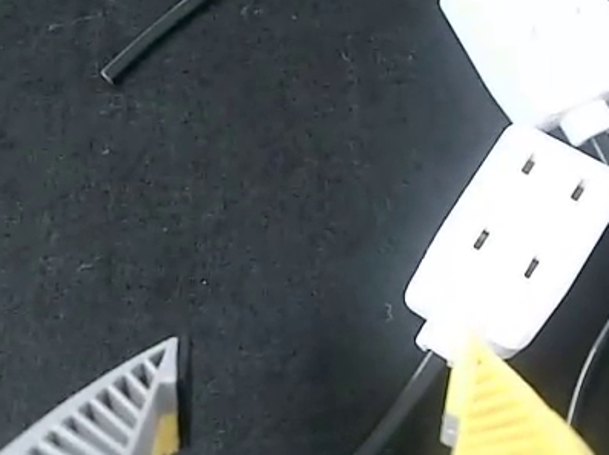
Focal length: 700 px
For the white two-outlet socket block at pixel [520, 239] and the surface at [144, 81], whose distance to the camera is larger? The surface at [144, 81].
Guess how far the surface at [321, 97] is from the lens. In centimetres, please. 19.9 centimetres.
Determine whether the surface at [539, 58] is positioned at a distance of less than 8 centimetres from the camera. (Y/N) N.
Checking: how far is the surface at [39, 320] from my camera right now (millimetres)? 178 millimetres.
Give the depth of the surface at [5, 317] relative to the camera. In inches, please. 7.0 inches.
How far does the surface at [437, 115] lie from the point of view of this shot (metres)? 0.196 metres.
